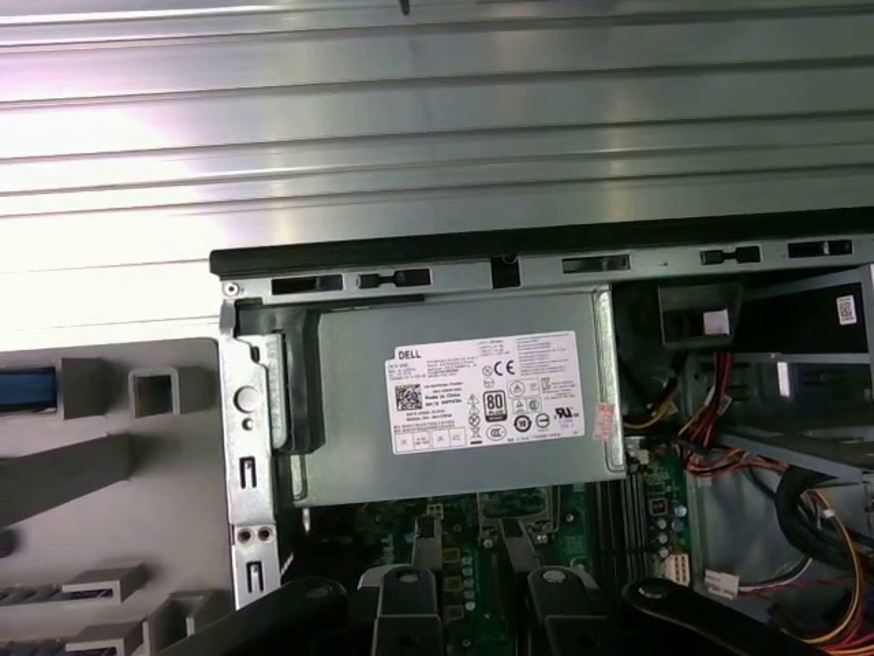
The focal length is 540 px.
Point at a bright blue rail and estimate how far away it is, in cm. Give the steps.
Pixel: (27, 387)
Edges: (28, 369), (28, 412)
Span in the image = 412 - 369 = 43 px
True span ≈ 2.4 cm
Depth = focal length × true span / span in the image = 540 × 2.4 / 43 = 30.1 cm
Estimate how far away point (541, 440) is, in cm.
21.6
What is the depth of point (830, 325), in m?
0.245
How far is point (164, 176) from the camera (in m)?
0.373
